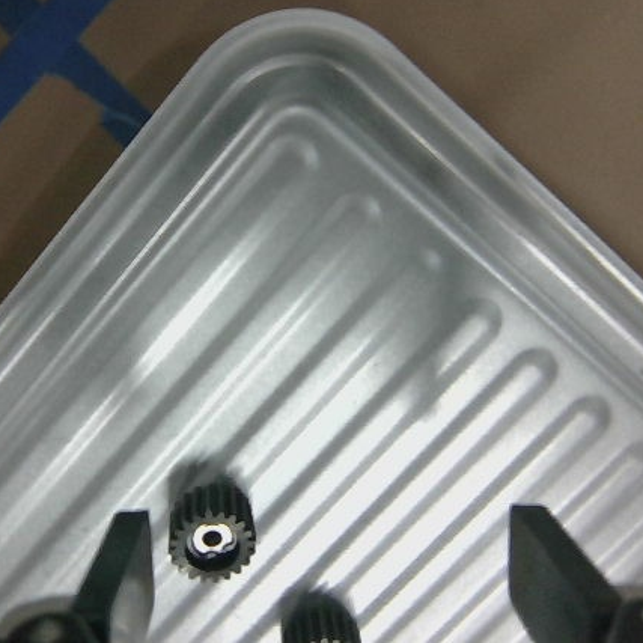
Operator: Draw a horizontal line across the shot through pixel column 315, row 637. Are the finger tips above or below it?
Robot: Above.
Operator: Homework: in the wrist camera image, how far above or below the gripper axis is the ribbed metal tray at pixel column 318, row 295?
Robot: Up by 2.1 inches.
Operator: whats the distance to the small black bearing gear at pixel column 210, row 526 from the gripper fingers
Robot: 1.2 inches.
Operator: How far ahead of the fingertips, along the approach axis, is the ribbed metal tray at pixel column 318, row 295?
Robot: 0.6 inches.
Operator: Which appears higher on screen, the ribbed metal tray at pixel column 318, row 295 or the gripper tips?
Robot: The ribbed metal tray at pixel column 318, row 295.
